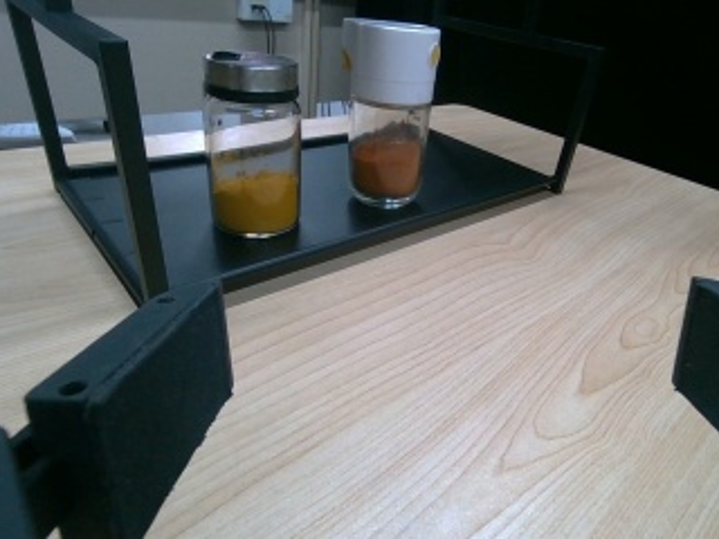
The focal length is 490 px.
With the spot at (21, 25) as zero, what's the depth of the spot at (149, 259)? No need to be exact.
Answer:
-8 cm.
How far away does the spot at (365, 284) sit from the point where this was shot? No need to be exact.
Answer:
37 cm.
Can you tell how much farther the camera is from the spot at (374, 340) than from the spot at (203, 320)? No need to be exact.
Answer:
22 cm.
